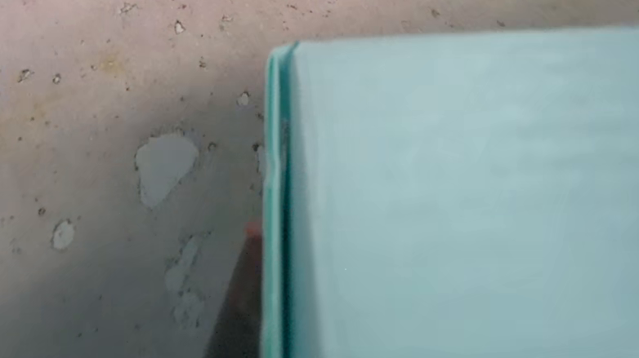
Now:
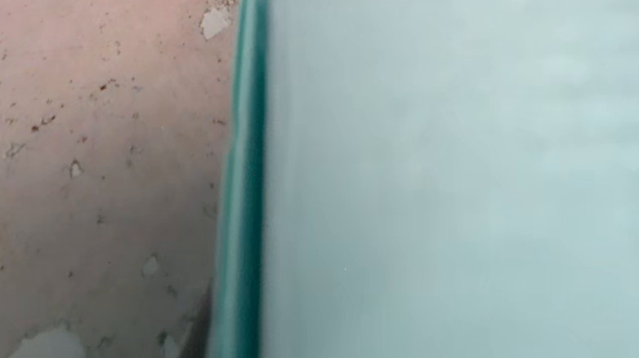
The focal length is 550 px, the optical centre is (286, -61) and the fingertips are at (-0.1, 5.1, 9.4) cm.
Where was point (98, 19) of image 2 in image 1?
out of view
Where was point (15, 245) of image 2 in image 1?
[137, 75]
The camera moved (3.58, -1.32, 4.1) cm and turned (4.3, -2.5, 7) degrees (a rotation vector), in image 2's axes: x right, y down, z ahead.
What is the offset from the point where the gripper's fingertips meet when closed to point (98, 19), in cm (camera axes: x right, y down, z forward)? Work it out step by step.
In image 1: out of view, so can't triangulate
Depth by eye ~ 20.0 cm
Right of the camera ~ -6.8 cm
Down from the camera ~ 2.7 cm
Offset = (right, down, depth) - fingertips = (-6.8, 2.7, 20.0) - (-0.1, 5.1, 9.4) = (-6.7, -2.4, 10.6) cm
Would the fingertips close on that exact spot? no
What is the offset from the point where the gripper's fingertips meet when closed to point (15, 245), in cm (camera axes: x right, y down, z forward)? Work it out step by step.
In image 1: (137, 75)
Lens distortion: small
Corrected for the turn = (137, 75) rotated by (-4.3, 2.5, -7) degrees = (180, 134)
Shift in x = 180 - 15 = 165 px
Pixels from centre = 180 - 286 = -106 px
Depth = (focal length * move right - pixels from centre * move ahead) / shift = (550 * 3.58 - (-106) * 4.1) / 165 = (1969 - (-434.6)) / 165 = 2403.6 / 165 = 14.6 cm
Right of the camera ~ -7.1 cm
Down from the camera ~ 7.6 cm
Offset = (right, down, depth) - fingertips = (-7.1, 7.6, 14.6) - (-0.1, 5.1, 9.4) = (-7.0, 2.5, 5.2) cm
Would the fingertips close on that exact spot? no
